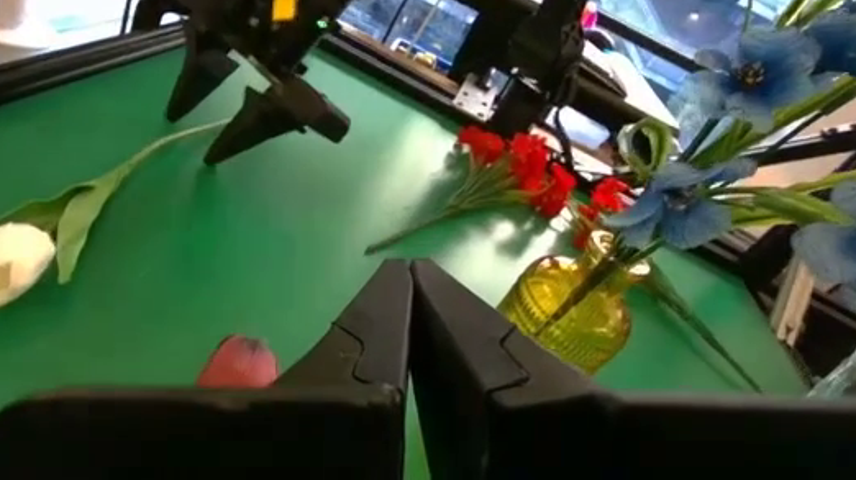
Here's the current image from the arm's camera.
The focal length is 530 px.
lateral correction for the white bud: Left.
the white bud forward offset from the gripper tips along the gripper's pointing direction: 11.9 centimetres.
